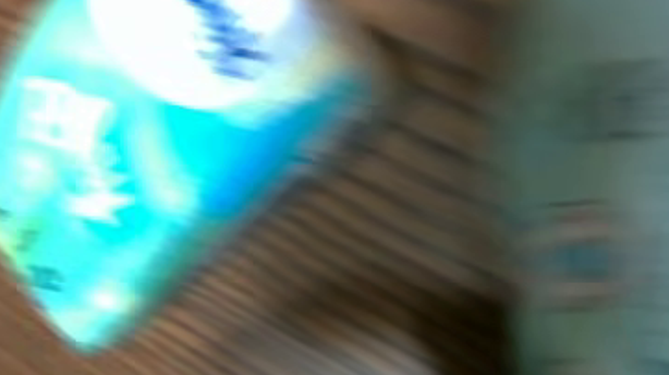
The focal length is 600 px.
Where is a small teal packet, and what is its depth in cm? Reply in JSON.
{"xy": [189, 76], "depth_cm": 8.9}
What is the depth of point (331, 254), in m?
0.114
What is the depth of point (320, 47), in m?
0.081
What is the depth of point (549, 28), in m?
0.091
